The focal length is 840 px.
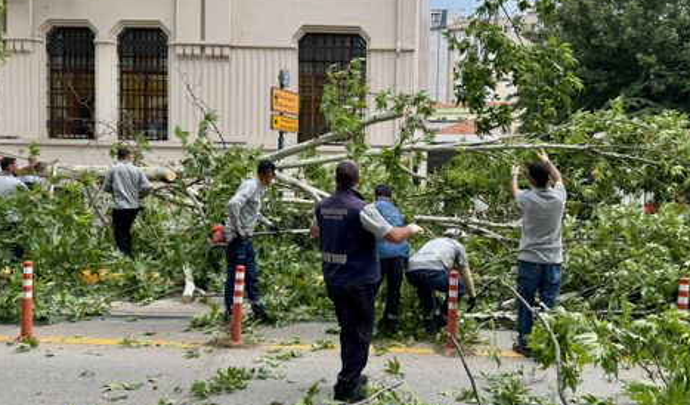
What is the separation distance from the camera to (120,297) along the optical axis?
10.3 metres

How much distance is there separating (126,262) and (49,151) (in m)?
10.9

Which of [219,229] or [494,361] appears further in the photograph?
[219,229]

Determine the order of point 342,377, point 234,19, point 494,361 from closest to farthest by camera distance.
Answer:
point 342,377
point 494,361
point 234,19

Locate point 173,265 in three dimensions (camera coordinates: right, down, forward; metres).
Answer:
(-2.17, 0.80, 10.86)

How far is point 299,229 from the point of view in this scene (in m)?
10.9

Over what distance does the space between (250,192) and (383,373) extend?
8.47ft

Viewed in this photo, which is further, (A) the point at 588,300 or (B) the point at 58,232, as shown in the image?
(B) the point at 58,232

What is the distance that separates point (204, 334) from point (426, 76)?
574 inches

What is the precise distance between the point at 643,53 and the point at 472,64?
14872 millimetres

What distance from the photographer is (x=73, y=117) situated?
21.0m

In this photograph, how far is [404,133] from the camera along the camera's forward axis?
10974mm

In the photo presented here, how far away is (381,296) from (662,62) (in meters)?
18.8

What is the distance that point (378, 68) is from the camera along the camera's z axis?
65.9 ft

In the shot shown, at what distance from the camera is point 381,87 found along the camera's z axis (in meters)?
19.9

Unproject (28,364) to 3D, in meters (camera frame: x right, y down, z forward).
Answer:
(-2.76, 1.41, 7.55)

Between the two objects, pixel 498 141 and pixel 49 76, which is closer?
pixel 498 141

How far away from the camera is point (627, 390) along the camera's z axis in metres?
4.20

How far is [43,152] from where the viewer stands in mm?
20592

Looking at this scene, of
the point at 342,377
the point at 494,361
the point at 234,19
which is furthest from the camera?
the point at 234,19

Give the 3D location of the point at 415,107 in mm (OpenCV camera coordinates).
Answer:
(960, -1288, 11328)

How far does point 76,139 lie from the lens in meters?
20.9

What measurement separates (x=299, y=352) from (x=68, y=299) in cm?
315
